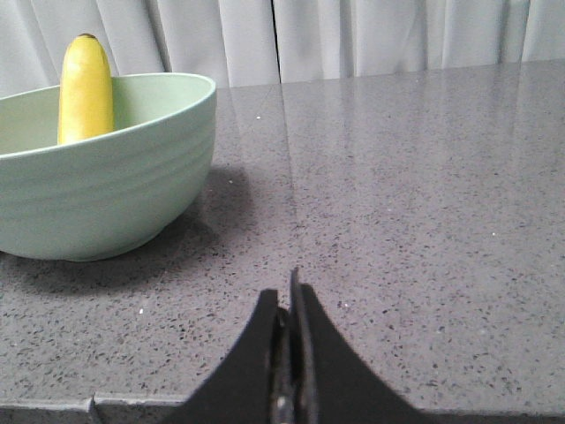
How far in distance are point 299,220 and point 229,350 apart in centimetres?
12.8

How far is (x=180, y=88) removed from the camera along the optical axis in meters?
0.364

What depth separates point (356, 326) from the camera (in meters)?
0.218

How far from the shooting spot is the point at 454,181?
1.146 feet

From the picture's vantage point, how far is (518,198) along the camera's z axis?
1.034 ft

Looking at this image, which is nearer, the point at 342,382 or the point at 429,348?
the point at 342,382

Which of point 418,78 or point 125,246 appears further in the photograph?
point 418,78

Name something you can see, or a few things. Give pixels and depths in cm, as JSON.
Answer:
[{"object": "bowl", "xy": [107, 185], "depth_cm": 23.4}]

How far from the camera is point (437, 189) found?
1.120ft

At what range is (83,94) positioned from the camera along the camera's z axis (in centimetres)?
34.2

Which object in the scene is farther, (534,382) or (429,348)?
(429,348)

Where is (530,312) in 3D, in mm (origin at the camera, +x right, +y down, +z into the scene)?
(123, 54, 215)

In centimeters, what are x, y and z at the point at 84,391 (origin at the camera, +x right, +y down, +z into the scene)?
(-8.9, 8.7, 20.1)

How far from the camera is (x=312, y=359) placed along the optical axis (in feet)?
0.257

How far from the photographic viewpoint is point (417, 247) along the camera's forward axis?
0.273m

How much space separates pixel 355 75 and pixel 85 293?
0.601m

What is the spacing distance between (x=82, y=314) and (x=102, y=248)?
40 millimetres

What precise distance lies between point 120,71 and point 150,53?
0.066m
